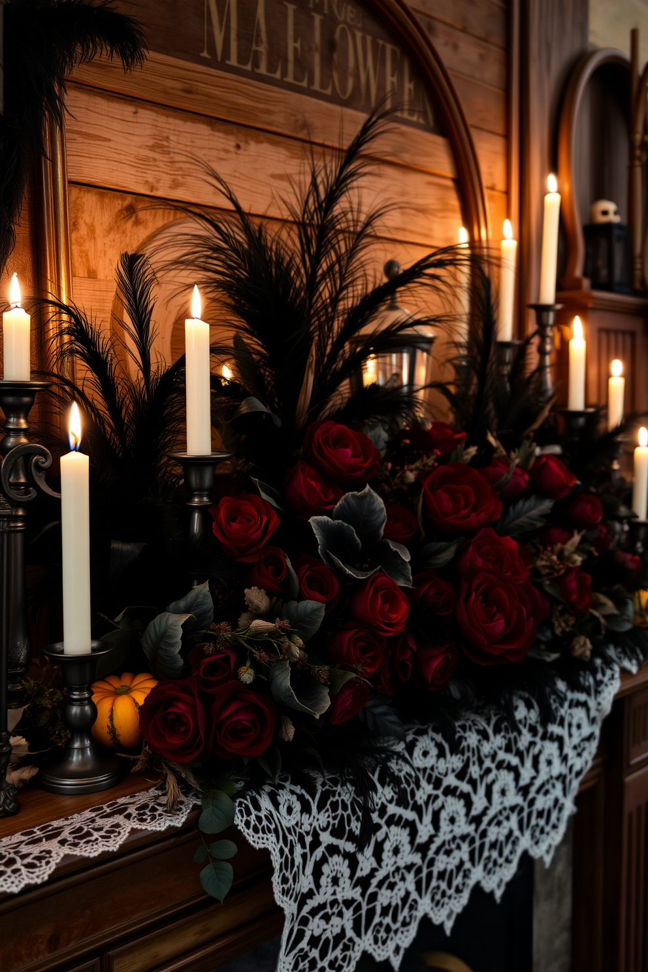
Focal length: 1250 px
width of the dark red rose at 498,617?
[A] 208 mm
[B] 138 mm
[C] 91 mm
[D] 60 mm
C
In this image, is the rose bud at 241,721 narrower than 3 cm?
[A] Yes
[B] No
B
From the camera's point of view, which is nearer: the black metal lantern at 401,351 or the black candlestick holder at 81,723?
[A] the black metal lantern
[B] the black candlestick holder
B
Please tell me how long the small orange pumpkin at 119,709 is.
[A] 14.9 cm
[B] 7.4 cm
B
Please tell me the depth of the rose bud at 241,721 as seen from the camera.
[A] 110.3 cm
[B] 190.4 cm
A
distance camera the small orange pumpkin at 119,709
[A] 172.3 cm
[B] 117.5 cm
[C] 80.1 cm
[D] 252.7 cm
B
